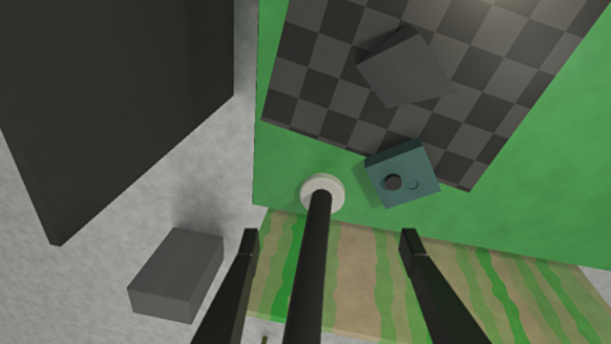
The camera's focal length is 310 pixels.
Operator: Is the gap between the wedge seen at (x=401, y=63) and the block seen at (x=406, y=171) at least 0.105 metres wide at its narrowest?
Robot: No
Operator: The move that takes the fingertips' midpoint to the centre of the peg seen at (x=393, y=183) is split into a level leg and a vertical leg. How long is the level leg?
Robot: ~0.206 metres
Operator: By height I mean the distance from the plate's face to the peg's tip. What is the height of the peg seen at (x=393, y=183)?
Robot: ~0.012 metres
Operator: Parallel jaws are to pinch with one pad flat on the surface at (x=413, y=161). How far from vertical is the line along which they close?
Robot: ~0 deg
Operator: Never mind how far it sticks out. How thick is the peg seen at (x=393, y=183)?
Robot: ~0.029 metres
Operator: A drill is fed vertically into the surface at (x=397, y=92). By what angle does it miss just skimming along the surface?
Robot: ~41 deg
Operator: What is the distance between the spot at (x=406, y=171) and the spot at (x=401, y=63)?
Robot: ~0.193 metres
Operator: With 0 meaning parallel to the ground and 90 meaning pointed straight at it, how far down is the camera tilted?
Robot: ~58 deg
